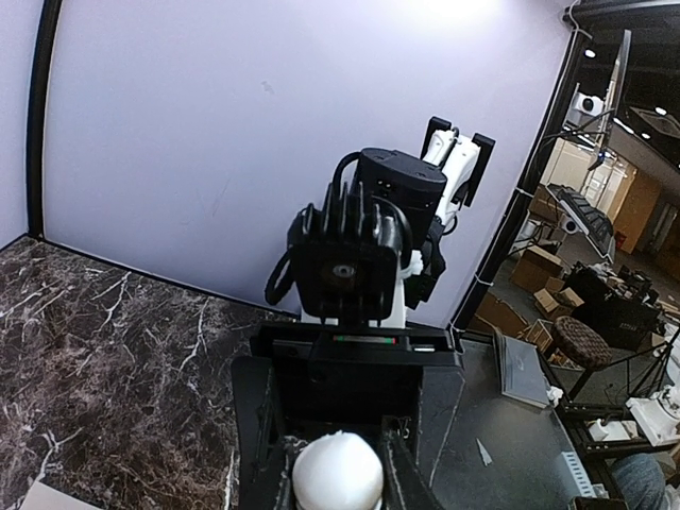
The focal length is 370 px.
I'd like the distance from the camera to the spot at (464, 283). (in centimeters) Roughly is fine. 73 cm
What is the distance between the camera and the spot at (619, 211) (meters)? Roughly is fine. 3.47 m
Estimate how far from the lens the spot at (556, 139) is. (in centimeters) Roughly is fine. 57 cm
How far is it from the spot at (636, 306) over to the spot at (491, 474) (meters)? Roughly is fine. 3.39 m
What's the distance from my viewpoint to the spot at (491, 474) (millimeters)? 454 mm
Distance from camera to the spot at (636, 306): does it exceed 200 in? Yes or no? no
